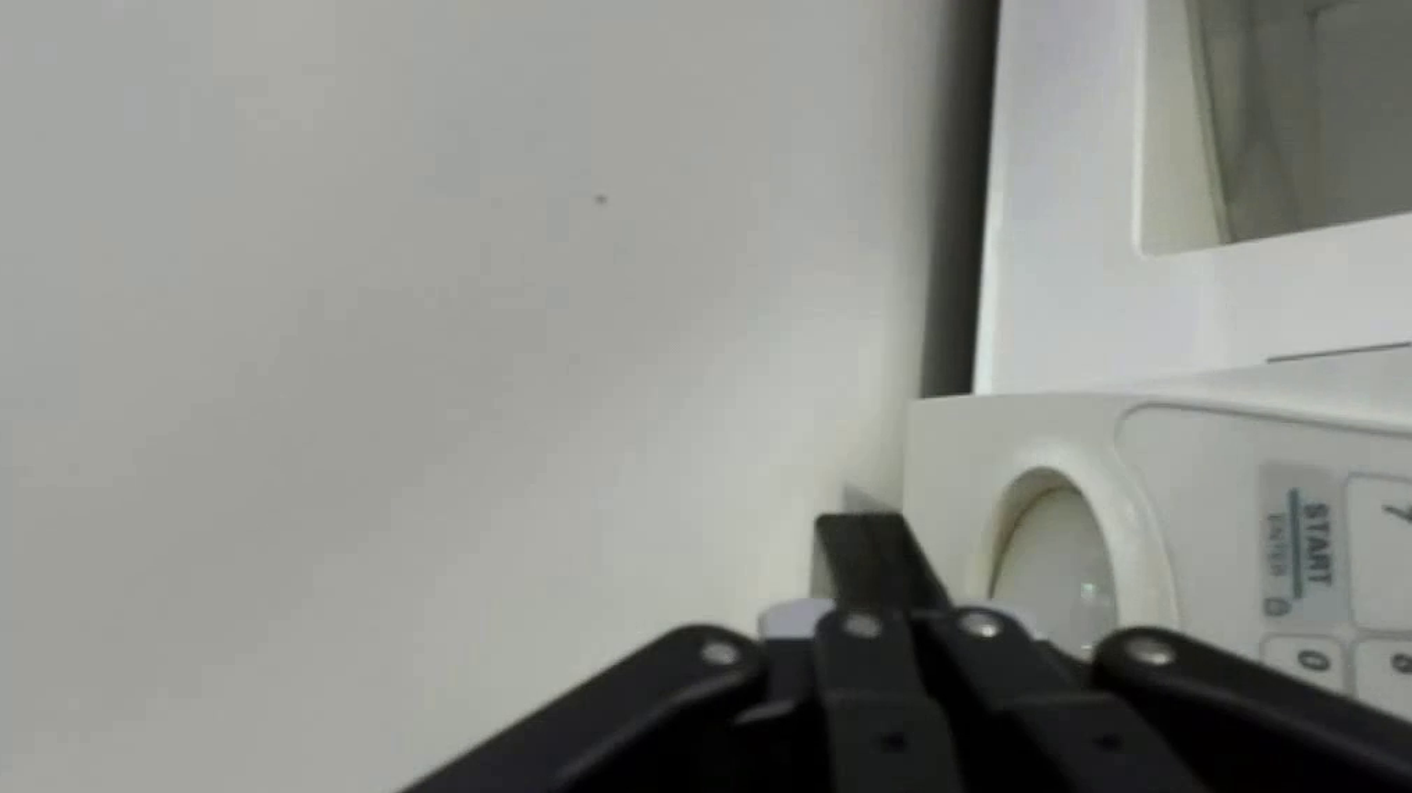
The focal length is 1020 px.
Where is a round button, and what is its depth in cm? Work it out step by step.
Position in the image: (1055, 565)
Edge pixels: (1008, 542), (1113, 589)
Span in pixels = √((1113 − 1008)² + (589 − 542)²) = 115 px
True span ≈ 1.9 cm
Depth = focal length × true span / span in pixels = 1020 × 1.9 / 115 = 16.9 cm
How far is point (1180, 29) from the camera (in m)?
0.253
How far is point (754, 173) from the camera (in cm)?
18.4
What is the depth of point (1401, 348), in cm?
15.8
